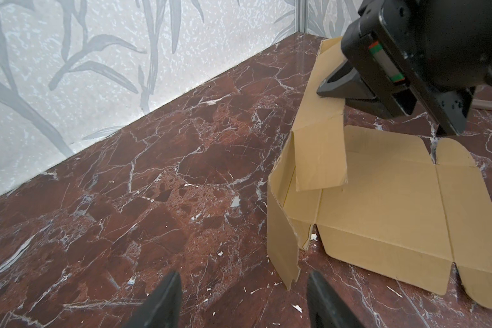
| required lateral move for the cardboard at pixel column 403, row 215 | Right |
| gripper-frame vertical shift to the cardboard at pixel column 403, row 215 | 9 cm down |
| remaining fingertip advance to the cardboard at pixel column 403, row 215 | 15 cm |
